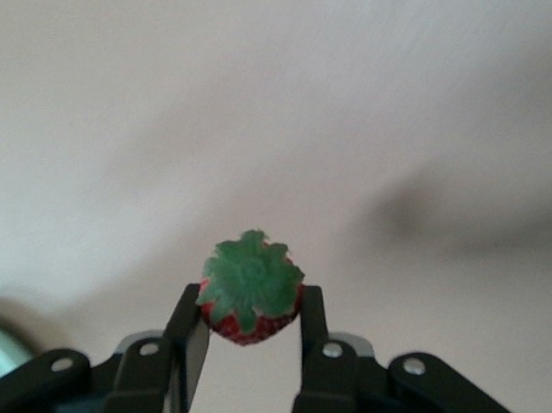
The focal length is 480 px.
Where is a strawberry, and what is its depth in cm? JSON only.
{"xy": [250, 297], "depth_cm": 13.1}
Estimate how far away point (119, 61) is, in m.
0.279
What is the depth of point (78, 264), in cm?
34.3
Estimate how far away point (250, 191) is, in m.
0.258
